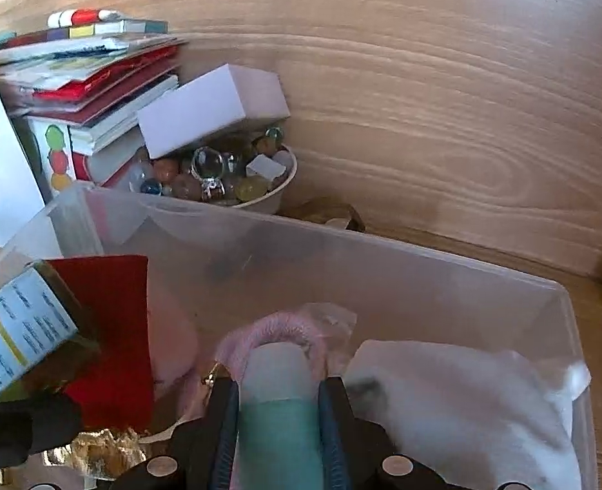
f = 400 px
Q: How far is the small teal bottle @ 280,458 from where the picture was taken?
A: The camera depth at the small teal bottle @ 280,458 is 9.5 cm.
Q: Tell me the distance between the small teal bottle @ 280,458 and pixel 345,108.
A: As the crow flies, the small teal bottle @ 280,458 to pixel 345,108 is 22.5 cm.
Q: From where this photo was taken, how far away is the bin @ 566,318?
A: Relative to the camera, the bin @ 566,318 sits at a depth of 13.8 cm.
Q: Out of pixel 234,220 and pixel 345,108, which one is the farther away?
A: Out of pixel 234,220 and pixel 345,108, the one further from the camera is pixel 345,108.
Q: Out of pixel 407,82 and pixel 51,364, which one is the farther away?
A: Measured from the camera, the farther of pixel 407,82 and pixel 51,364 is pixel 407,82.
